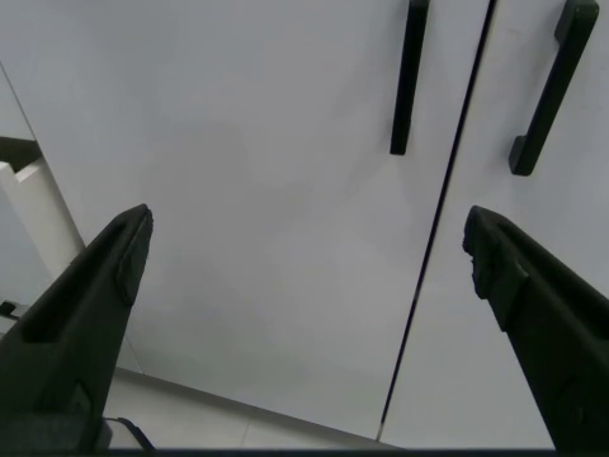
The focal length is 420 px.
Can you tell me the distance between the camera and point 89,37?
0.31 meters

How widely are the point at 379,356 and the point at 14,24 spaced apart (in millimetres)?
474

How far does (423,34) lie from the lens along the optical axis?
235mm

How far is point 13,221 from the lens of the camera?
16.84 inches

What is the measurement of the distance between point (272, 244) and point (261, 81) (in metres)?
0.16

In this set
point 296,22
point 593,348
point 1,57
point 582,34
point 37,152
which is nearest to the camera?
point 593,348

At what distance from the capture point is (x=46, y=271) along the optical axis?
18.69 inches

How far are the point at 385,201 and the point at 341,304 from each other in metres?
0.14

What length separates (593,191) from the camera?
29.6cm

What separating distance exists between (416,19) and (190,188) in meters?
0.24

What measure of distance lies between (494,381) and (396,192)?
0.26 meters

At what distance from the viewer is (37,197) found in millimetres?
435

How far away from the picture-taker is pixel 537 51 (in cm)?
25.0

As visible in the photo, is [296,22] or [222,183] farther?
[222,183]

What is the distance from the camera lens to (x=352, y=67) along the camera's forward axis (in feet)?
0.92

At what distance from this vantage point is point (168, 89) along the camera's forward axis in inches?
12.64

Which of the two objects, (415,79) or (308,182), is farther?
(308,182)

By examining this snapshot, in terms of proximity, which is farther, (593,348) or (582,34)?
(582,34)

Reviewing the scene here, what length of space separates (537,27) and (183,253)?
36.4 centimetres

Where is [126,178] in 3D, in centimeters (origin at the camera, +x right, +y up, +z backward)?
(-17.6, 4.9, -39.4)

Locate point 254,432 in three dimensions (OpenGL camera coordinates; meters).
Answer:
(-0.081, -0.327, -0.651)

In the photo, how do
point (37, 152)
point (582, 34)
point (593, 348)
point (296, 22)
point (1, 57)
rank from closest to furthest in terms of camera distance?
1. point (593, 348)
2. point (582, 34)
3. point (296, 22)
4. point (1, 57)
5. point (37, 152)

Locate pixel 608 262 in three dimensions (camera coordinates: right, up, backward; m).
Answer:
(0.235, -0.026, -0.329)
